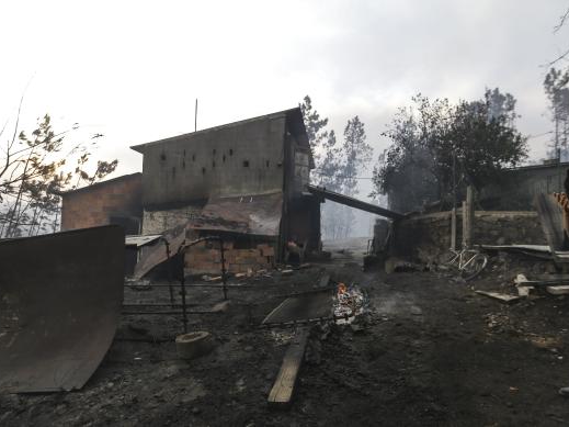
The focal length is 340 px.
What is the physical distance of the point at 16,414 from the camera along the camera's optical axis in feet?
10.9

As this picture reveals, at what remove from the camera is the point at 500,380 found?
12.2 ft

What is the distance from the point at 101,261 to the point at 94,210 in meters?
16.6

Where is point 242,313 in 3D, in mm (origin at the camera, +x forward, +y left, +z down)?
(6885, 843, 2009)

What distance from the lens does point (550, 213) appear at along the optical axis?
22.6ft

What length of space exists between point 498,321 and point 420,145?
75.3 feet

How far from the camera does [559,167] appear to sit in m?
16.4

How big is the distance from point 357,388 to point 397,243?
1846cm

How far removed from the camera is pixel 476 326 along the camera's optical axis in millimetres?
5632

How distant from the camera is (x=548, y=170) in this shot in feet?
56.8

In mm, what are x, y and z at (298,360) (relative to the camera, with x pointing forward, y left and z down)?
(3989, -164, 1713)

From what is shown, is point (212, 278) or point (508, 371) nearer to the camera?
point (508, 371)

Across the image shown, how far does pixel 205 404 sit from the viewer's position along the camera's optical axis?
10.9 ft

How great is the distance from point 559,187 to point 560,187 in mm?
213

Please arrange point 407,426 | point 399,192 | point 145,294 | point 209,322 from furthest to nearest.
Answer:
point 399,192
point 145,294
point 209,322
point 407,426

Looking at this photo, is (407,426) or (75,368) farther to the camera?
(75,368)

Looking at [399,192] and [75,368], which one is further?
[399,192]

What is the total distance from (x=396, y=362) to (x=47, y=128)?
11.3 metres

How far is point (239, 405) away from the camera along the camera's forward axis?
3286mm

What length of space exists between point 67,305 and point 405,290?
741cm

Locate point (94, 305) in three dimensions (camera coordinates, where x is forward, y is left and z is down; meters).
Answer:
(4.60, 2.56, 1.24)

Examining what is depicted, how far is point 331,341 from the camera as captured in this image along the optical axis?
194 inches

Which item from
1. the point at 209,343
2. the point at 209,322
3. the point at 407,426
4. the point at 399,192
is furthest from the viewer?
the point at 399,192
